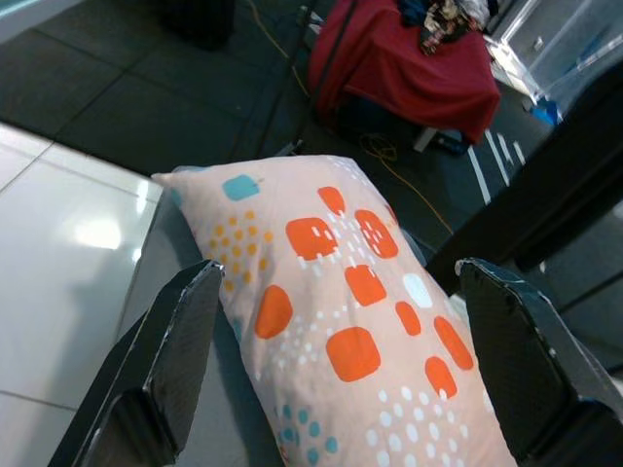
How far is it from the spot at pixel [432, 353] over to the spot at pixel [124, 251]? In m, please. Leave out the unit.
0.878
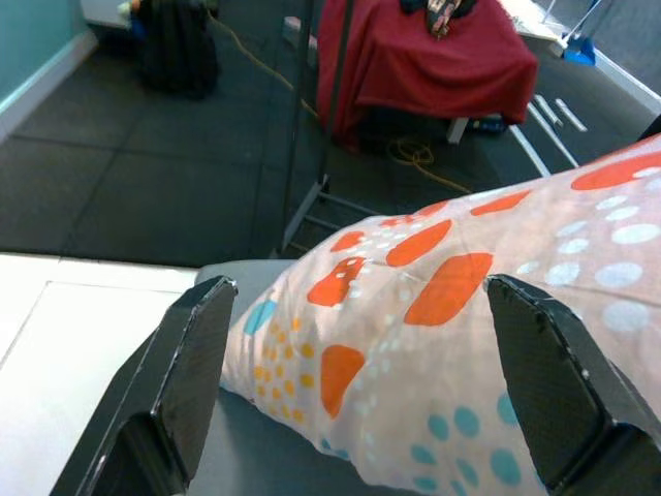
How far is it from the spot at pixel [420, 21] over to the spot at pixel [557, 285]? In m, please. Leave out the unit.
1.408
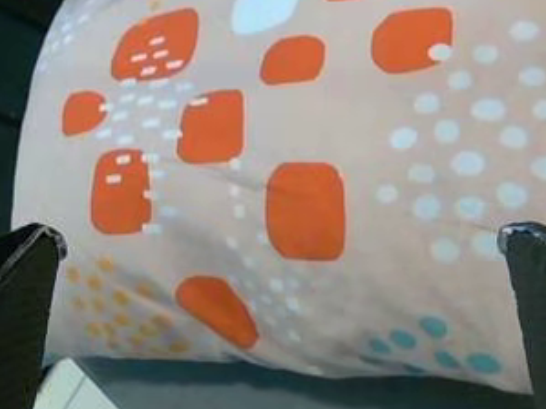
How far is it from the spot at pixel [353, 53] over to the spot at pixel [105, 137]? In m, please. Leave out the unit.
0.229
